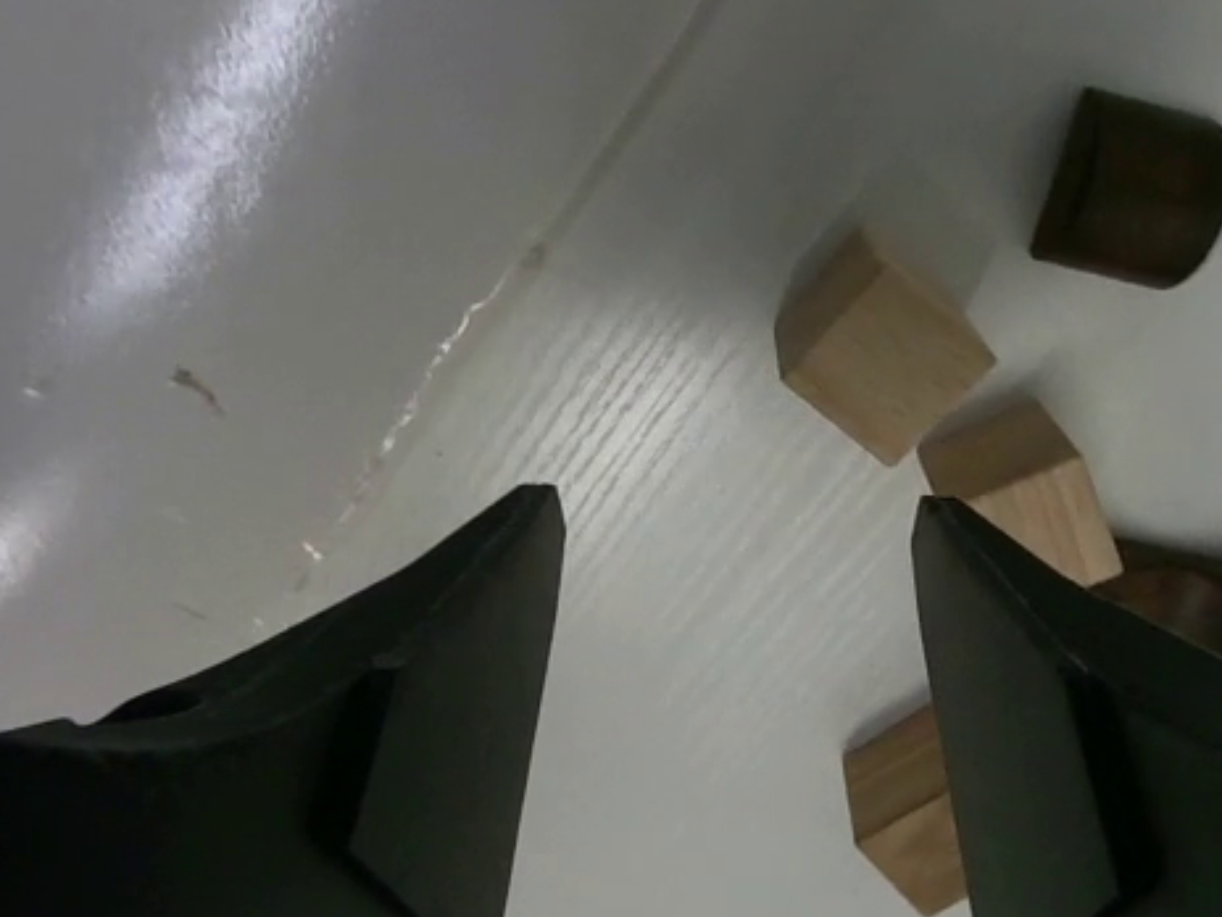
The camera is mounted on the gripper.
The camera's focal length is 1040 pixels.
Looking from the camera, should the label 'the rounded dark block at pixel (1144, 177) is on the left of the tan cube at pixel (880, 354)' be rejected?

yes

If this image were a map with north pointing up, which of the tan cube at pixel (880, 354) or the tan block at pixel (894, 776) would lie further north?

the tan cube

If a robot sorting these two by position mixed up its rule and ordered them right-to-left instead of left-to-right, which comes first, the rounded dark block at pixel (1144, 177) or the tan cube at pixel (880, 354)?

the rounded dark block

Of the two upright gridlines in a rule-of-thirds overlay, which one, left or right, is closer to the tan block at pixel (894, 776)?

right

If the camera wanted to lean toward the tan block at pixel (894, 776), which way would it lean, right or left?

right

